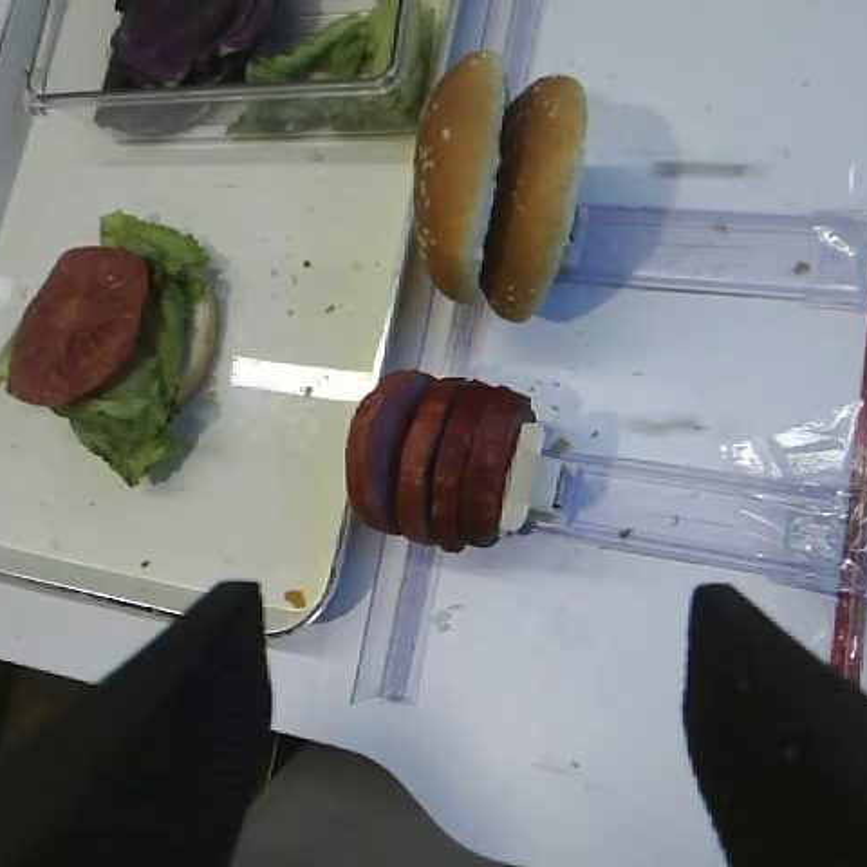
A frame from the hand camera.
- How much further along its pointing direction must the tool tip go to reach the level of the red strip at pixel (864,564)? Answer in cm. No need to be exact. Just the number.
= 18
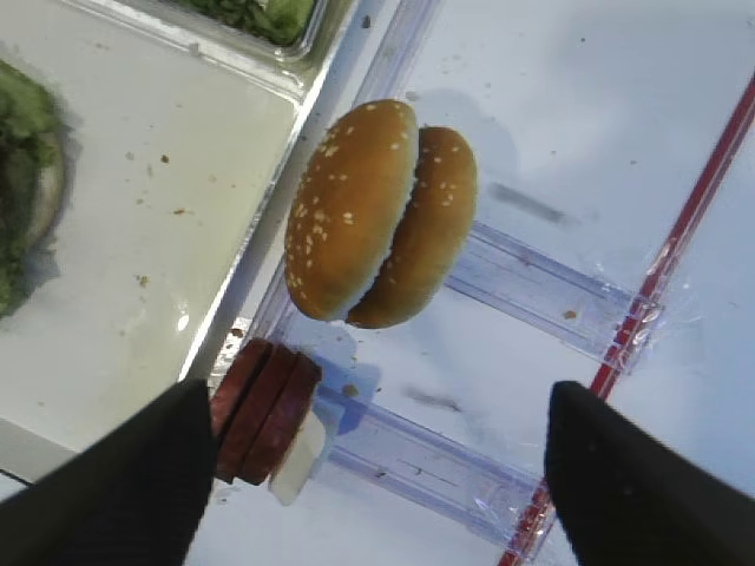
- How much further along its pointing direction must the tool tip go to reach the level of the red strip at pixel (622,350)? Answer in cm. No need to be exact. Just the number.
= 16
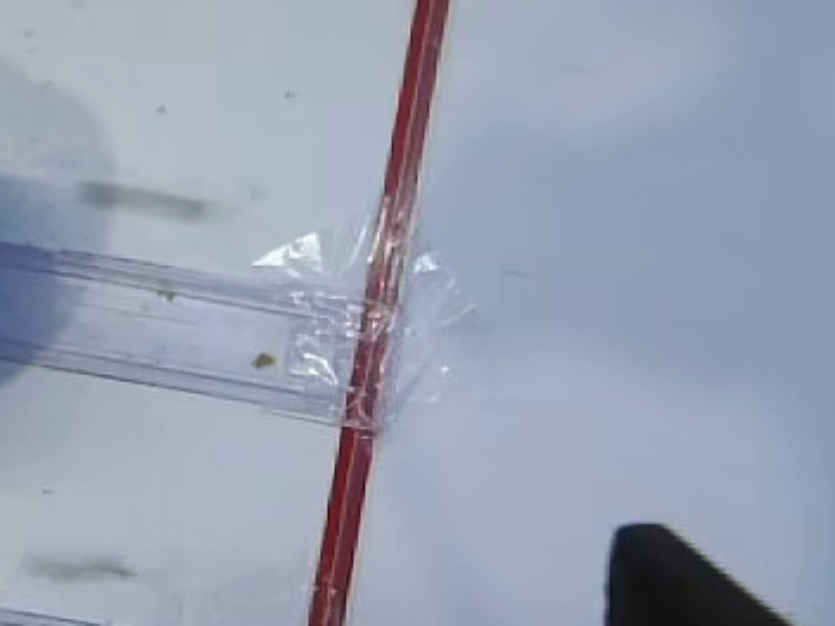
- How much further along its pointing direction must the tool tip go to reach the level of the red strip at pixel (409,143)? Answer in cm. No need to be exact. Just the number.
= 25
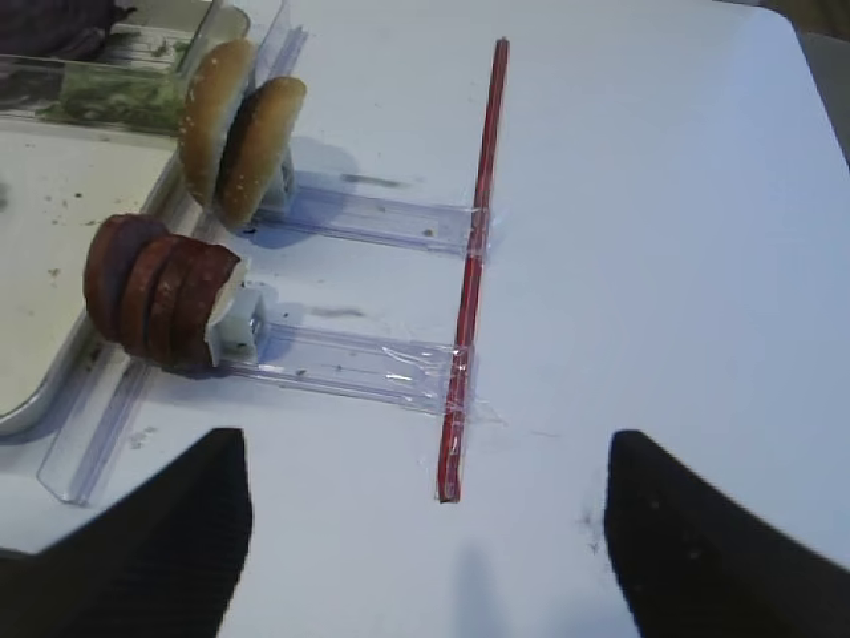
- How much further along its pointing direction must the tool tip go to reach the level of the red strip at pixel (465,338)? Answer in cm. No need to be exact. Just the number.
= 24
